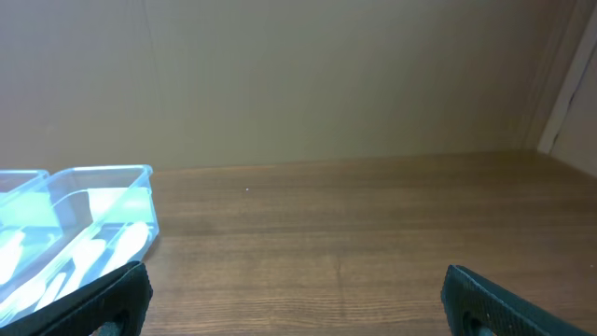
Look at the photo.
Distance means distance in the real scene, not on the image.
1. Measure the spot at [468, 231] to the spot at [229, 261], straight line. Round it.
about 32 cm
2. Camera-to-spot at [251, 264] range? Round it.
about 37 cm
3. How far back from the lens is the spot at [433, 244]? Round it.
about 39 cm
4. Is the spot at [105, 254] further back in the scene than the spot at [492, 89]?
nope
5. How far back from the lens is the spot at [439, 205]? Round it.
about 46 cm
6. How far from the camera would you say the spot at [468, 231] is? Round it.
about 41 cm
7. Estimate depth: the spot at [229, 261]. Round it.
about 37 cm
